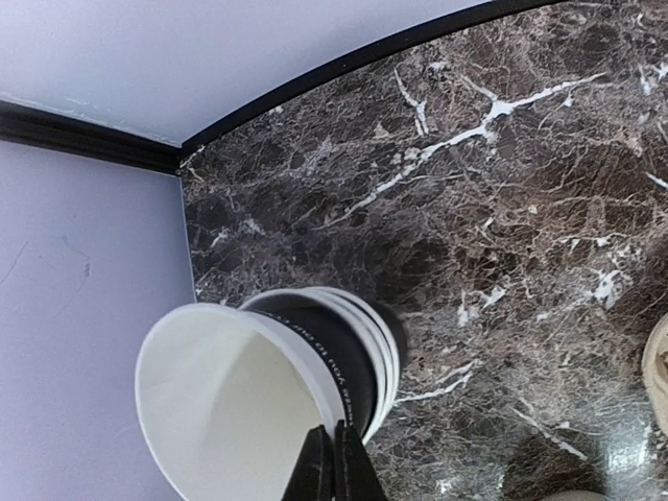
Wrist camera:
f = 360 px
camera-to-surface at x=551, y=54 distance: 22.4 cm.
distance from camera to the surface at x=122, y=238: 37.6 cm.
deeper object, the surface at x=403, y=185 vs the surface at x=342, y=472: The surface at x=403, y=185.
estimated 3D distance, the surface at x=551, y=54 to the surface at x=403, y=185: 17.5 cm.
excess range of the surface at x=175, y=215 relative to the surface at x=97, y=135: 11.7 cm.
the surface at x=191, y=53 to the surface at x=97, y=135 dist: 16.1 cm.
